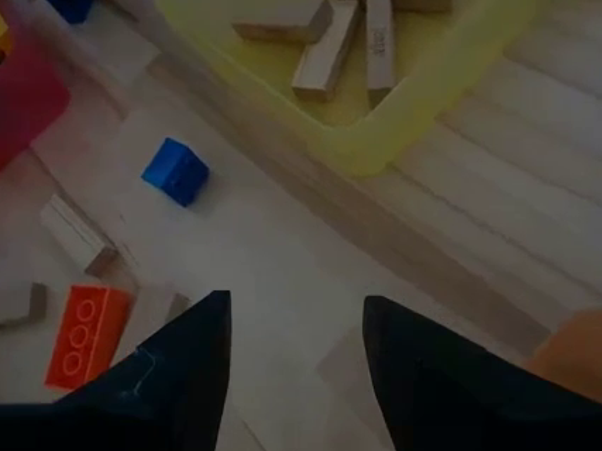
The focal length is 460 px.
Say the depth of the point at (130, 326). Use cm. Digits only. 26.8
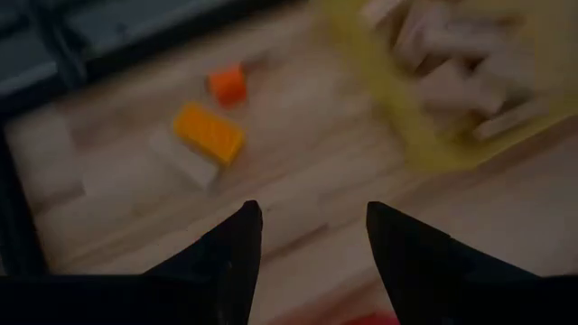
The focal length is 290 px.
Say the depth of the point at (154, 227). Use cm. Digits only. 28.1
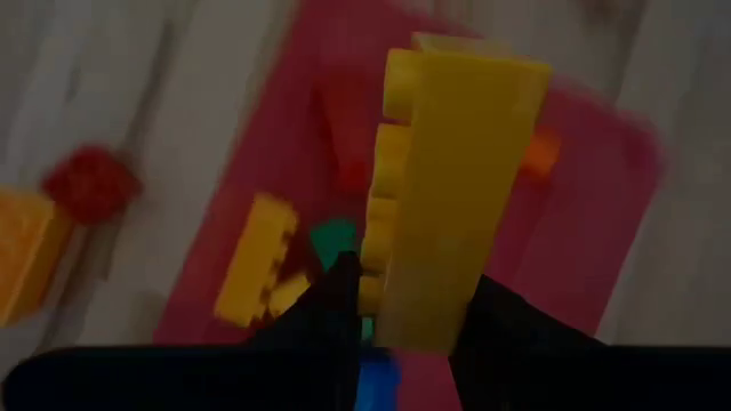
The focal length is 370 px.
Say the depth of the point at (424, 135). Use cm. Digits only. 6.3
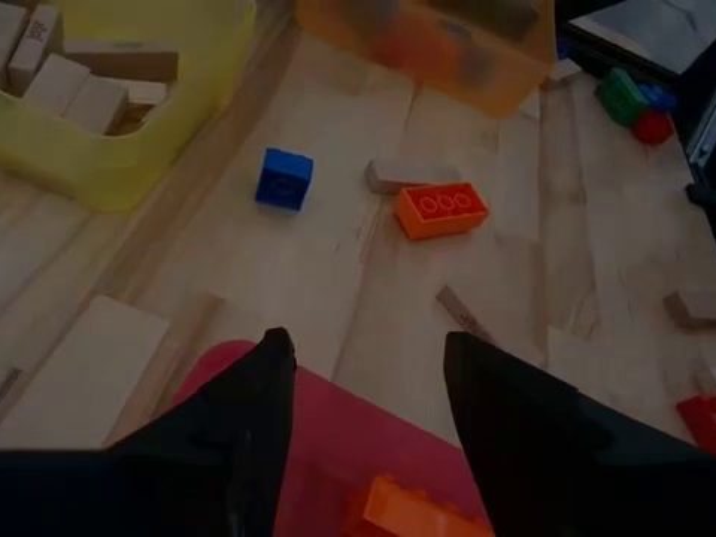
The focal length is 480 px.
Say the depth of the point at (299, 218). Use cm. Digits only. 32.9
